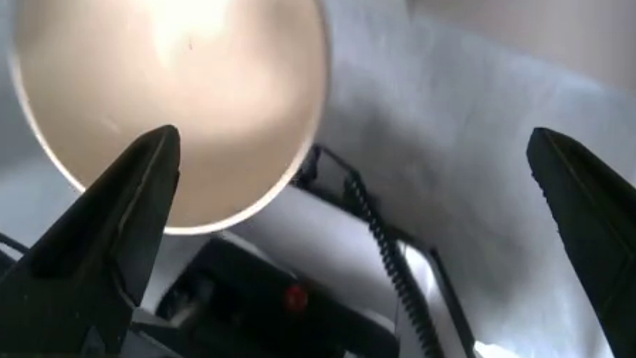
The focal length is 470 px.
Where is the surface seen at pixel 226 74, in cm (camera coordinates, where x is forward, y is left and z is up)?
(29.4, 5.8, 6.7)

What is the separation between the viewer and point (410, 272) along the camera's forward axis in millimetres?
524

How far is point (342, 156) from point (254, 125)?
533 millimetres

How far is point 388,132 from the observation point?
790 millimetres

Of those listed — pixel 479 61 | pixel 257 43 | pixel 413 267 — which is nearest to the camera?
pixel 257 43

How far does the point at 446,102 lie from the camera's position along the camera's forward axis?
0.752 meters

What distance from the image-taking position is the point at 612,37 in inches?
23.10

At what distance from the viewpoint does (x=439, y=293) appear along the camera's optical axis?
1.742 feet

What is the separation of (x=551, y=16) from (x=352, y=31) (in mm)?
316

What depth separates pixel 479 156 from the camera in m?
0.746

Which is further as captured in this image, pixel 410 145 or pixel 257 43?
pixel 410 145

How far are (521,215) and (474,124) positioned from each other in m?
0.162

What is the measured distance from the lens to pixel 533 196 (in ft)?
2.376

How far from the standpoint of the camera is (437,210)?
778 mm

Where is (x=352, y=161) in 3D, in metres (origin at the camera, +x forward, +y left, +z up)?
(0.813, -0.061, 0.032)

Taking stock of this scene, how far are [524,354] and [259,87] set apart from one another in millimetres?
706

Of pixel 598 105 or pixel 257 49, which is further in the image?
pixel 598 105

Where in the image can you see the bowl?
(178, 67)
